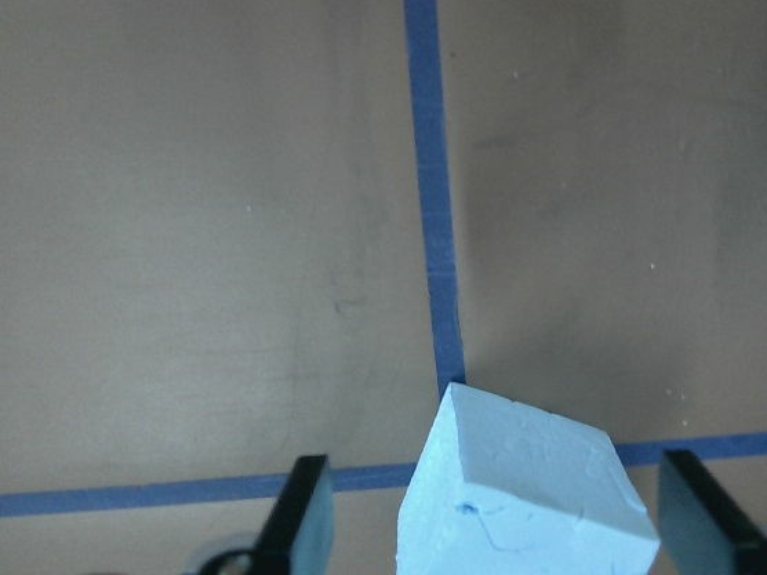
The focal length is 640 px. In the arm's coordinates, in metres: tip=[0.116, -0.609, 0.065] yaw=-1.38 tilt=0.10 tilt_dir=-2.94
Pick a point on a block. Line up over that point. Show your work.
Block: pixel (523, 499)
Spot straight below the gripper: (478, 372)
Gap right in the image ≈ 0.009 m
Gap up in the image ≈ -0.013 m
Image right, in the arm's axes = (cos(yaw), sin(yaw)) = (cos(-1.38), sin(-1.38)) = (0.190, -0.982)
Image up, in the arm's axes = (-sin(yaw), cos(yaw)) = (0.982, 0.190)
Move = gap right × image right + gap up × image up = 0.009 × (0.190, -0.982) + (-0.013) × (0.982, 0.190) = (-0.011, -0.011) m
New position = tip + move = (0.116, -0.609) + (-0.011, -0.011) = (0.105, -0.620) m
Distance to move = √((-0.011)² + (-0.011)²) = 0.016 m
Lined up before moving (within 0.02 m)? 0.016 < 0.02, so yes
